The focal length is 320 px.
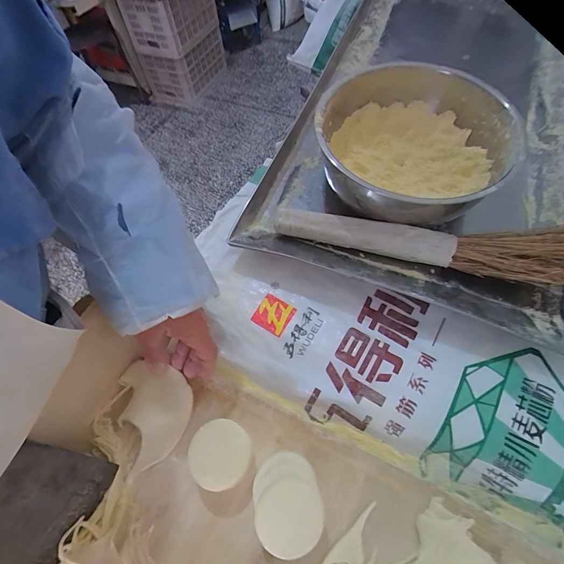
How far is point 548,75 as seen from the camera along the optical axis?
55.3cm

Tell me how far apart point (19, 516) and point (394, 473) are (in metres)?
0.345

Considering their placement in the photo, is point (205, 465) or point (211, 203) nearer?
point (205, 465)

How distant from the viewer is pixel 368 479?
1.060ft

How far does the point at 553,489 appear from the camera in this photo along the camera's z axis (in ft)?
1.011

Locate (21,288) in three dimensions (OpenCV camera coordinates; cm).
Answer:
(-18.4, 0.4, 23.0)

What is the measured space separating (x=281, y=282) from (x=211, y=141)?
1.809m

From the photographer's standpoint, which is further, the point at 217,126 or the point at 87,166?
the point at 217,126

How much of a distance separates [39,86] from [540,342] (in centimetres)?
50.3

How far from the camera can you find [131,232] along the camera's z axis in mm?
280

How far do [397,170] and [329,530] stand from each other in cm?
47.4

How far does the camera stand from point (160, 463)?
0.347 meters

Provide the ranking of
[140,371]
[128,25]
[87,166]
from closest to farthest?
[87,166] < [140,371] < [128,25]

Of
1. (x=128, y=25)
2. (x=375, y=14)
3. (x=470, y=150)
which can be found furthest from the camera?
(x=128, y=25)

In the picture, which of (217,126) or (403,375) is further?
(217,126)

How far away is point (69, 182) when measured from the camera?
27.3 centimetres

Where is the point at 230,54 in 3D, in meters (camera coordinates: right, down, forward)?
(-0.350, -1.547, 2.204)

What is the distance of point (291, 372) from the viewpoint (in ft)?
1.255

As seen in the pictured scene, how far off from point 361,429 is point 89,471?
0.283 metres

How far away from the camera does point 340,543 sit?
0.976ft

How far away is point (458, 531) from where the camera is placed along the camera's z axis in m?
0.287

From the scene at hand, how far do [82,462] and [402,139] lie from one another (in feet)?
1.979

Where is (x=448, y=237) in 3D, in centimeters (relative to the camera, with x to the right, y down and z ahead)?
(20.3, -5.4, 39.5)
